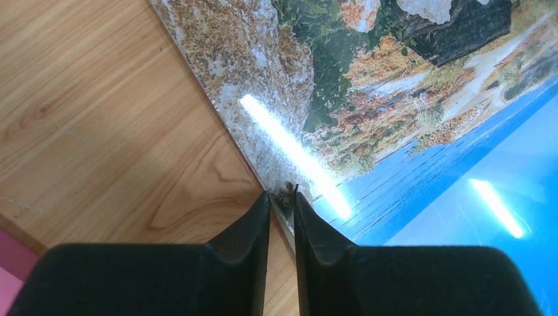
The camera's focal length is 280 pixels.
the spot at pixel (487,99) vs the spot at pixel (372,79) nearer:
The spot at pixel (372,79)
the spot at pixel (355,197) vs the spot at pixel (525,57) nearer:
The spot at pixel (355,197)
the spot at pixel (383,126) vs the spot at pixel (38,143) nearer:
The spot at pixel (38,143)
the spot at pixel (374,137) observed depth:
170 millimetres
